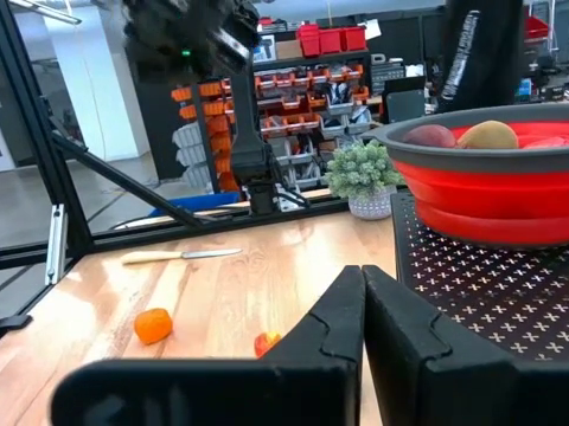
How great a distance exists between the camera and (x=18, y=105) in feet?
2.237

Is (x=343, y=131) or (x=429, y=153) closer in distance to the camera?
(x=429, y=153)

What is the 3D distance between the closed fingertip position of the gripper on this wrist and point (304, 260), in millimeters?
498

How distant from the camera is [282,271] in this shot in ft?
1.916

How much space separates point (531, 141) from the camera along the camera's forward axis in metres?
0.330

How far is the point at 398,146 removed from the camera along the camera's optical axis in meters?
0.257

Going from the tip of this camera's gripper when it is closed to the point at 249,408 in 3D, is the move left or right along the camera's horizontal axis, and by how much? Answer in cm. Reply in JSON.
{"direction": "left", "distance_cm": 2.5}

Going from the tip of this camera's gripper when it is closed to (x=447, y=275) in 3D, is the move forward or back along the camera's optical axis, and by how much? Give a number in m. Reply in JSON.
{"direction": "forward", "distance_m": 0.137}

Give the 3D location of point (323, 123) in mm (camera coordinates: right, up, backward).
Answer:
(239, 544, -2321)

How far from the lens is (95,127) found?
5109 mm

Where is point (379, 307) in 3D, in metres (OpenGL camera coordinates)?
(0.020, -0.020, -0.079)

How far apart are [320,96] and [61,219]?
184.2 cm

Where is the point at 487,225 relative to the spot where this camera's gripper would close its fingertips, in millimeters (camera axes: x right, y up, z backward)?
(116, 10, -138)

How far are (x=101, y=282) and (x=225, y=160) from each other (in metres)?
2.151

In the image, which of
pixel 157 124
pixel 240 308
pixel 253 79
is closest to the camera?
pixel 240 308

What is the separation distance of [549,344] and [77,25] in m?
5.795

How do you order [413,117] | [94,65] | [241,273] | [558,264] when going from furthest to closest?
[94,65], [413,117], [241,273], [558,264]

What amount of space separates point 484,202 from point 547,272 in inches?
2.32

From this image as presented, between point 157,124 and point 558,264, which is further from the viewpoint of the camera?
point 157,124

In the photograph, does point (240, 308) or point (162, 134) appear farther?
point (162, 134)

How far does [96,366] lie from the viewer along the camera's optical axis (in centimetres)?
3.7

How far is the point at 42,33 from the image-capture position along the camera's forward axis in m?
4.921

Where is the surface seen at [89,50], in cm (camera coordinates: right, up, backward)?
(-235.6, 198.4, -488.3)

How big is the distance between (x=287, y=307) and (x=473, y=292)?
0.297 meters

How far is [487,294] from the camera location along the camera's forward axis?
0.218 meters

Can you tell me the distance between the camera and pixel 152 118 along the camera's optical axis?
4.445 metres

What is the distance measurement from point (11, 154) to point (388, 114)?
5106 millimetres
